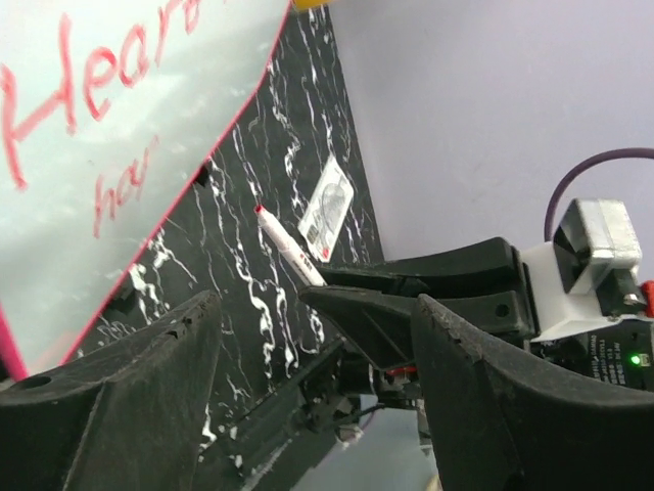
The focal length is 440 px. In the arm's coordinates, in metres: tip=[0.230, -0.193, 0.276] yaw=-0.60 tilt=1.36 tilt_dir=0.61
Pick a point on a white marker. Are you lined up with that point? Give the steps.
White marker: at (291, 251)
Going straight down, the gripper lands at: (41, 329)
Error right in the image ≈ 0.059 m
Error up in the image ≈ 0.041 m
Image right, in the arm's axes = (cos(yaw), sin(yaw)) = (cos(-0.60), sin(-0.60)) = (0.825, -0.565)
Image up, in the arm's axes = (-sin(yaw), cos(yaw)) = (0.565, 0.825)
Move = error right × image right + error up × image up = 0.059 × (0.825, -0.565) + 0.041 × (0.565, 0.825) = (0.072, 0.000) m
Target = tip + move = (0.230, -0.193) + (0.072, 0.000) = (0.302, -0.193) m
Length of the move = √(0.072² + 0.000²) = 0.072 m
Lined up (within 0.02 m)? 0.072 ≥ 0.02, so no
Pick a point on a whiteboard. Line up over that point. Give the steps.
Whiteboard: at (72, 99)
Going straight down, the gripper lands at: (41, 329)
Error right in the image ≈ -0.059 m (measured in the arm's xy plane; from this camera angle, the point appears right of the landing spot)
Error up in the image ≈ 0.067 m
Image right, in the arm's axes = (cos(yaw), sin(yaw)) = (cos(-0.60), sin(-0.60)) = (0.825, -0.565)
Image up, in the arm's axes = (-sin(yaw), cos(yaw)) = (0.565, 0.825)
Move = error right × image right + error up × image up = -0.059 × (0.825, -0.565) + 0.067 × (0.565, 0.825) = (-0.011, 0.089) m
Target = tip + move = (0.230, -0.193) + (-0.011, 0.089) = (0.219, -0.104) m
Length of the move = √((-0.011)² + 0.089²) = 0.090 m
Already lined up (within 0.02 m)? 0.090 ≥ 0.02, so no
